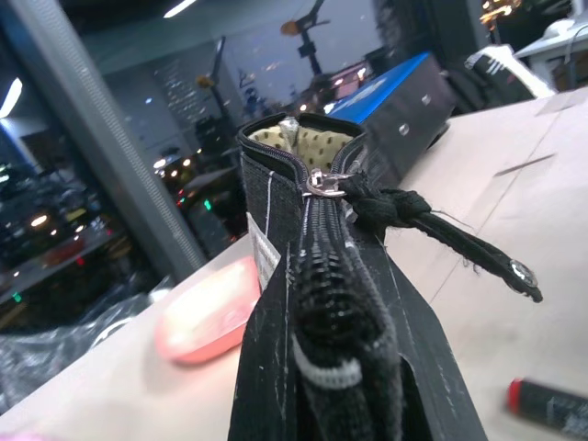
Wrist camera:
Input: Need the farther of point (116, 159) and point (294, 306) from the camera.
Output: Point (116, 159)
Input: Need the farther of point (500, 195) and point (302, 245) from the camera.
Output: Point (500, 195)
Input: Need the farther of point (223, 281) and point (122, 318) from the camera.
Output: Point (122, 318)
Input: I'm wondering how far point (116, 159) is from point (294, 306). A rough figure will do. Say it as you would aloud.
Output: Eighty-one centimetres
